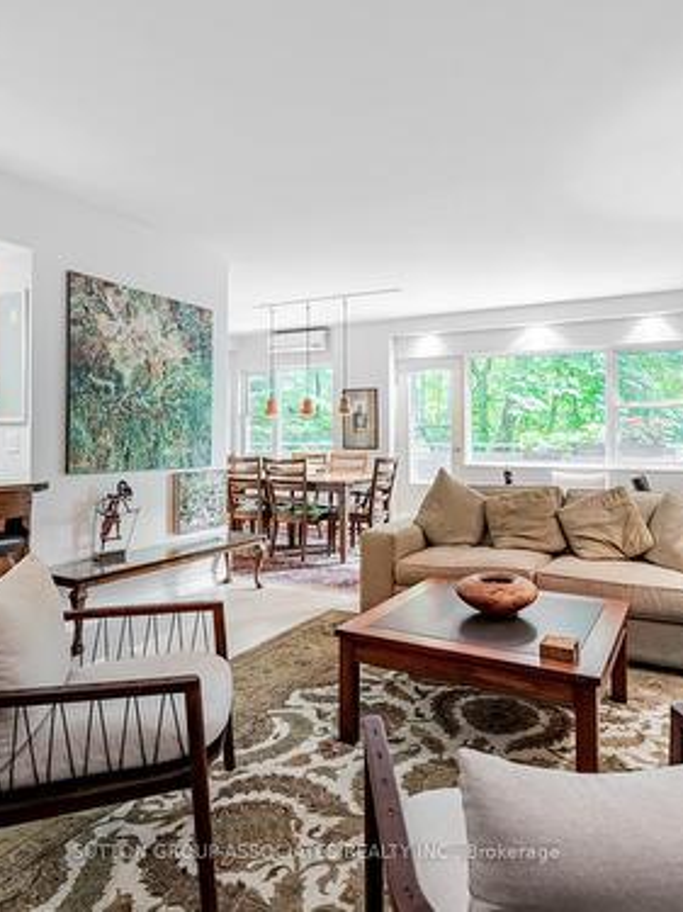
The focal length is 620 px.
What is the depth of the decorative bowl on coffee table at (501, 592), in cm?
243.3
